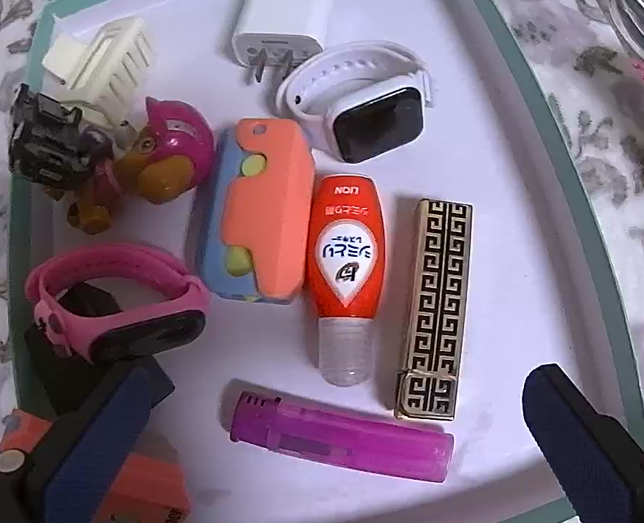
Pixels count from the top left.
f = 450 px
1. Looking at this photo, is point (183, 291) farther from the camera than point (17, 143)?
yes
2. What distance is point (127, 497) from the camera at? Answer in cm. A rough figure will do. Digits only.
13
3. What's the additional depth of point (585, 164) compared with point (620, 369)? Answer in cm. A rough figure will do. Digits only.
4
4. What is the distance between the camera and point (480, 456)? Answer in cm. A rough figure will do. Digits only.
16
